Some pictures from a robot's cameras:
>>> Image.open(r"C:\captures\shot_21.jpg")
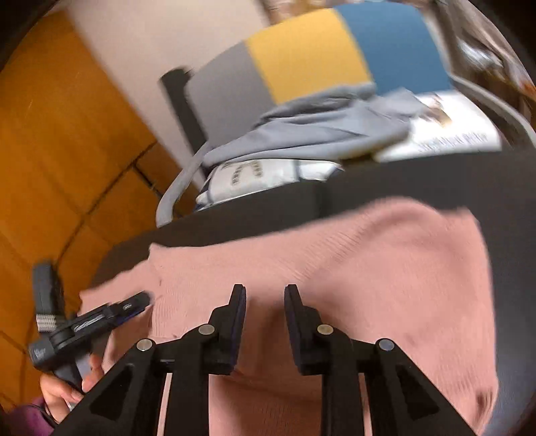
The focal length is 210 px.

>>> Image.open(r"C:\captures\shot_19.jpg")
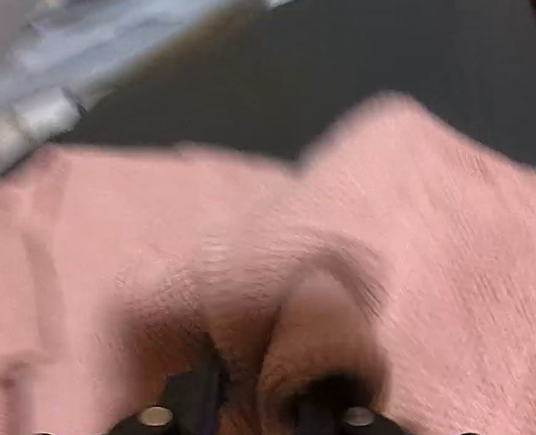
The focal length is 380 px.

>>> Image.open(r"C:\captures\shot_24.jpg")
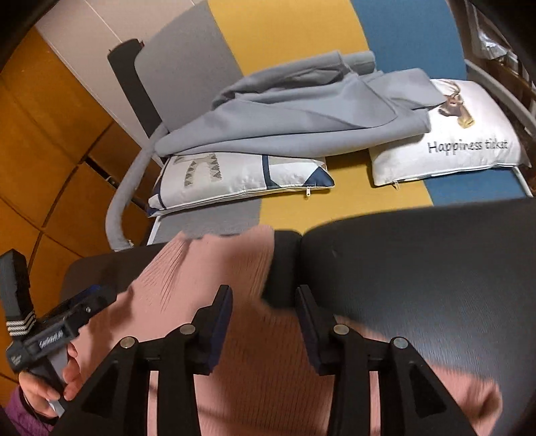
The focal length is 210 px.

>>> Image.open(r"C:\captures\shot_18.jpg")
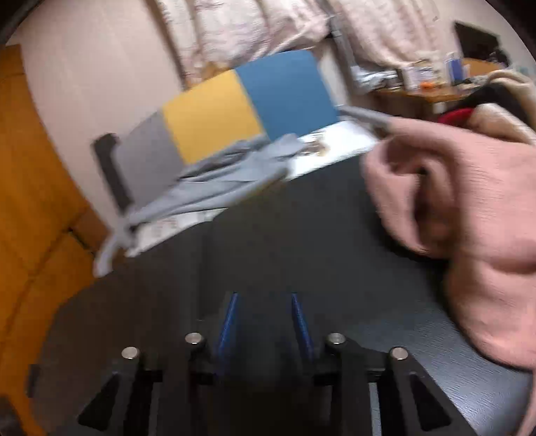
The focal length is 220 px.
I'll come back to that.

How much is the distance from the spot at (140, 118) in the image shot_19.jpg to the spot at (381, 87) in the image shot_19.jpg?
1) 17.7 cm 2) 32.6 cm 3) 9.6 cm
1
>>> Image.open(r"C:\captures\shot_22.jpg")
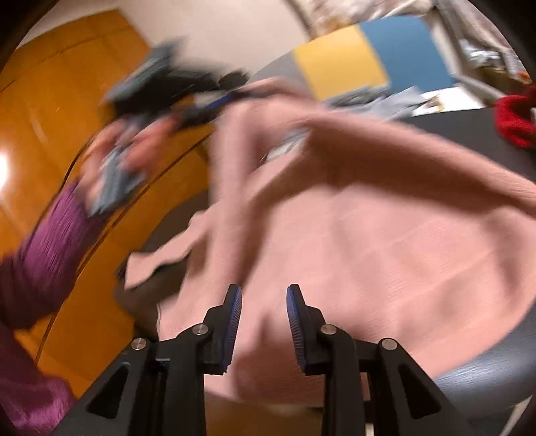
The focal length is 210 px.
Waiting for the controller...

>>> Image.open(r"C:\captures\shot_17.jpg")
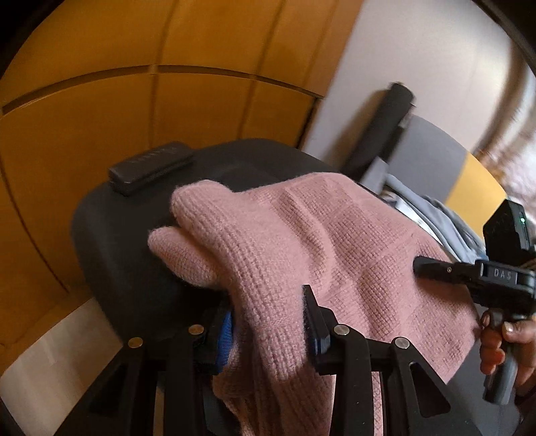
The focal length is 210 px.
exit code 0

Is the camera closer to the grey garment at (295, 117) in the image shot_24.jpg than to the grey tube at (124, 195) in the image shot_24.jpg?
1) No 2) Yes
2
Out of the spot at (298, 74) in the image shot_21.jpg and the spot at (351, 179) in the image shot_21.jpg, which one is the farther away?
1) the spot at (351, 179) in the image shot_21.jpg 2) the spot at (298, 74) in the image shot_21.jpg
2
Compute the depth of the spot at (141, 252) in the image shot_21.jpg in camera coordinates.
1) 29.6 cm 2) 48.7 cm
2
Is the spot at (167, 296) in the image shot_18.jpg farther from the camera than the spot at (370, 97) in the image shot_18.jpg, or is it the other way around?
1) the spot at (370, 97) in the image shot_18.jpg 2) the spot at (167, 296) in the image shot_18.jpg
1
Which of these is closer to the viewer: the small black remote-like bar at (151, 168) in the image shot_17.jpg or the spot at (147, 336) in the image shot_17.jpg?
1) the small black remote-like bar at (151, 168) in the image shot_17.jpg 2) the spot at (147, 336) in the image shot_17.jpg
2
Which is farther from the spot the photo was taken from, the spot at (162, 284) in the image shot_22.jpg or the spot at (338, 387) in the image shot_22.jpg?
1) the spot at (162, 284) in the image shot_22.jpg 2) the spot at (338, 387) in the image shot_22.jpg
1
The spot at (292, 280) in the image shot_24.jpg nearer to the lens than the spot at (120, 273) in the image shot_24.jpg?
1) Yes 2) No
1
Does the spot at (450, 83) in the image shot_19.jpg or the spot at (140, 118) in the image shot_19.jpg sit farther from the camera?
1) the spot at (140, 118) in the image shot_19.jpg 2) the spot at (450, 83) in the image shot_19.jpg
1
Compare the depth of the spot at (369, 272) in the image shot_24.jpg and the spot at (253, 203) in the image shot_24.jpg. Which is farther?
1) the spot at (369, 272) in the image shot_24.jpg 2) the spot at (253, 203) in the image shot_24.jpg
2
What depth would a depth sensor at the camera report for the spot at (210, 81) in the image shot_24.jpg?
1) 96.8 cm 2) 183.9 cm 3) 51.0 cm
3
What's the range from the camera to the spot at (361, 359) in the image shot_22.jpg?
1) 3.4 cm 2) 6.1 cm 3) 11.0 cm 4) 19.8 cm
2
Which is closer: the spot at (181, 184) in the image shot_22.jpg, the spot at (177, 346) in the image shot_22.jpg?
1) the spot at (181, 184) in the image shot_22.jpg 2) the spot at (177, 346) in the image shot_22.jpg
2
